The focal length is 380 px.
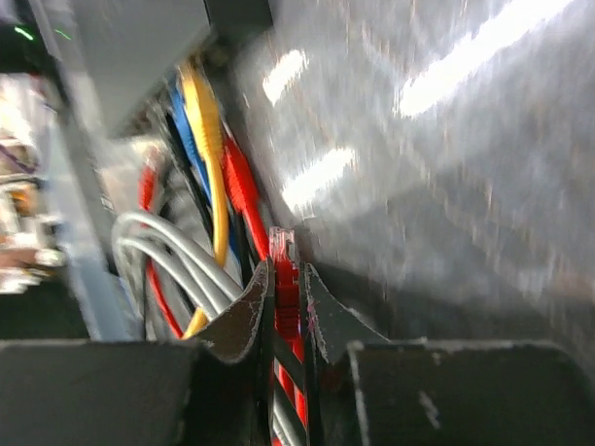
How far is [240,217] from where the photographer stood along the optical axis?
168mm

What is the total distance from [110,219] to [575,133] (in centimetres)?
41.6

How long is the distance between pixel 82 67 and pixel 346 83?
323mm

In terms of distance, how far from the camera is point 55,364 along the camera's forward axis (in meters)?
0.03

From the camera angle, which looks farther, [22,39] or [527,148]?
[22,39]

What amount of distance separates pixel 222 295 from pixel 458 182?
10.8 cm

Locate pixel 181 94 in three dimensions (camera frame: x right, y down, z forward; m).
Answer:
(-0.050, -0.055, 0.161)

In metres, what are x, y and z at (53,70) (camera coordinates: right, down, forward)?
(-0.282, -0.177, 0.432)

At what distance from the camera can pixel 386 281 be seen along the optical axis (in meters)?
0.12

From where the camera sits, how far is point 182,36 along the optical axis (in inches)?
5.21

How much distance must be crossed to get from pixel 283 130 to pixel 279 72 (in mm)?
21

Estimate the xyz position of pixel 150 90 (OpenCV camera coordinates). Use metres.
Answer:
(-0.065, -0.059, 0.167)

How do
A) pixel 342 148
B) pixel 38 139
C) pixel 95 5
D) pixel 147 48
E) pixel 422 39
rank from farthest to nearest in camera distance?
pixel 38 139, pixel 95 5, pixel 147 48, pixel 342 148, pixel 422 39

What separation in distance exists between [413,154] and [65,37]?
39.0 cm

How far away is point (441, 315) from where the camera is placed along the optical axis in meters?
0.11

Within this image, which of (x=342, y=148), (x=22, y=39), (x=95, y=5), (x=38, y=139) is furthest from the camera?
(x=38, y=139)

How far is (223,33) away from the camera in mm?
126

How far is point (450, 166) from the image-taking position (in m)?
0.10

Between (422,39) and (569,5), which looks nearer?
(569,5)

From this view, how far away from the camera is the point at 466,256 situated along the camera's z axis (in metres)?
0.10

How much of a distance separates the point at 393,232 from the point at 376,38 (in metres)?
0.06

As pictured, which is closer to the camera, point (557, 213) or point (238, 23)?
point (557, 213)

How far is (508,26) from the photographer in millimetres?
77
